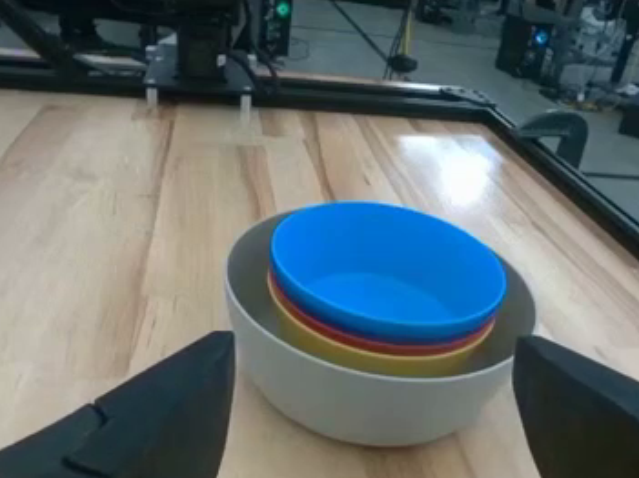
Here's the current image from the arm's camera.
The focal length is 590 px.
Q: Does the robot need to move its hand up or down, as its camera sees things, to point at the yellow bowl located at <437, 366>?
A: down
Q: what is distance of the yellow bowl located at <437, 366> to the camera
A: 256 mm
Q: How far do I shift left or right to line up with the red bowl located at <401, 349>?
A: 19 mm to the right
Q: how much left or right till im lined up with the yellow bowl located at <437, 366>
A: 36 mm to the right
